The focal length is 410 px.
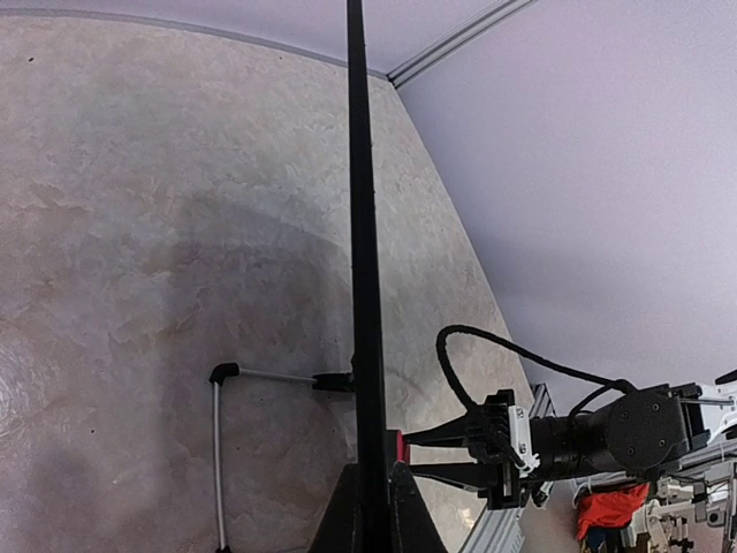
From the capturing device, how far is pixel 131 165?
0.944 feet

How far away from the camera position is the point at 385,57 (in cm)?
72.2

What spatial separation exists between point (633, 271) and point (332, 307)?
576 millimetres

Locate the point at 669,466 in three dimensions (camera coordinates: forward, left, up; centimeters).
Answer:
(25.5, -25.6, -16.1)

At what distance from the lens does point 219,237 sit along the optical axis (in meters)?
0.335

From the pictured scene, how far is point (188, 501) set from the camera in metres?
0.232

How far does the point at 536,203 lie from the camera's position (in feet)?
2.391

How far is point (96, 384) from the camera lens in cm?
21.6

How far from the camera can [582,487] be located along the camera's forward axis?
0.780 meters

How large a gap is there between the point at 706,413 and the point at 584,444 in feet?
0.468

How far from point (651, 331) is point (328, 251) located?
0.627 metres

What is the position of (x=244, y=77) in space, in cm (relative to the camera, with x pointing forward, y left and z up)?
(42.9, 14.8, 23.7)

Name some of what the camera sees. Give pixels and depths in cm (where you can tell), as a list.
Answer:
- whiteboard [359, 173]: 10.0 cm
- thin wire stand leg [217, 448]

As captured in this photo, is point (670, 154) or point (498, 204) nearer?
point (670, 154)

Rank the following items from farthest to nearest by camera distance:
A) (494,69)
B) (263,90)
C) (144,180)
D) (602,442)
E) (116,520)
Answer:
(494,69) → (263,90) → (144,180) → (602,442) → (116,520)

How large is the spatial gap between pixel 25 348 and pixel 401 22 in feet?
2.302

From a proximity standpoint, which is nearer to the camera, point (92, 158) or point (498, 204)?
point (92, 158)

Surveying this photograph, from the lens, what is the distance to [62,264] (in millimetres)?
222
